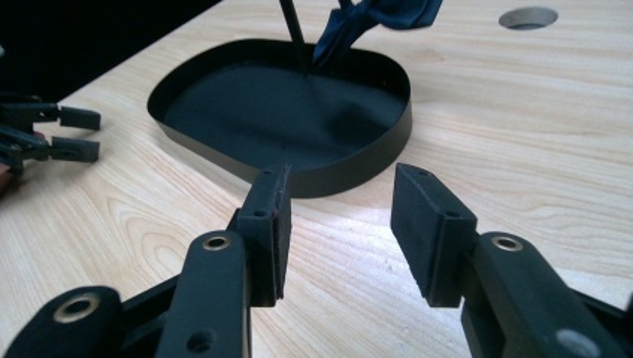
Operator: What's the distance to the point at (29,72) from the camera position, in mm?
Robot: approx. 711 mm
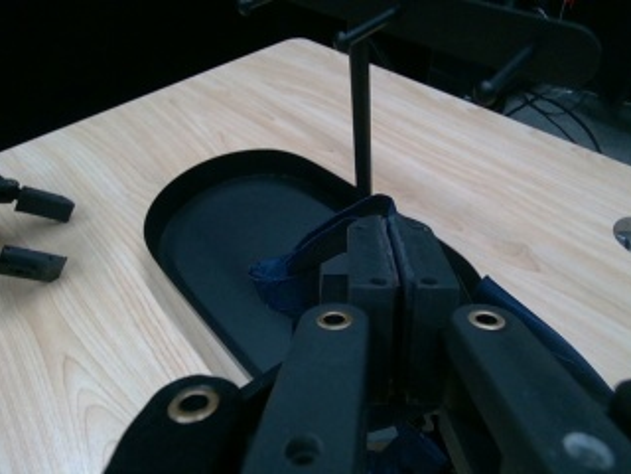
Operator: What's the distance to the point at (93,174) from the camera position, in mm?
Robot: approx. 454 mm
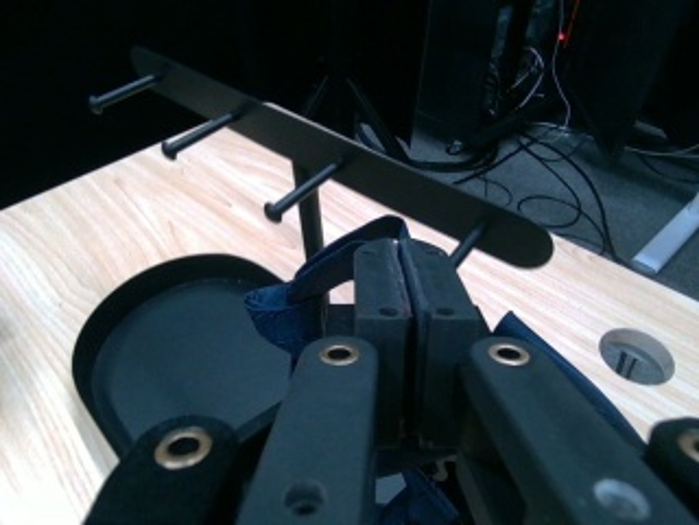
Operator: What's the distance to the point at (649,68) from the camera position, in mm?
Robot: approx. 1238 mm
